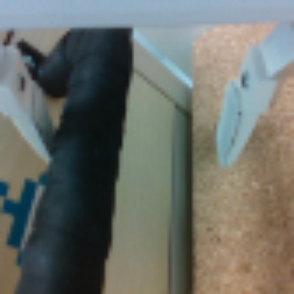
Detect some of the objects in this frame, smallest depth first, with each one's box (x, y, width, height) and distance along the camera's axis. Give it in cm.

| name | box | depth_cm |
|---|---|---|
| black wrapped tube | [18, 28, 115, 266] | 13.2 |
| light wood cabinet | [0, 32, 189, 262] | 28.2 |

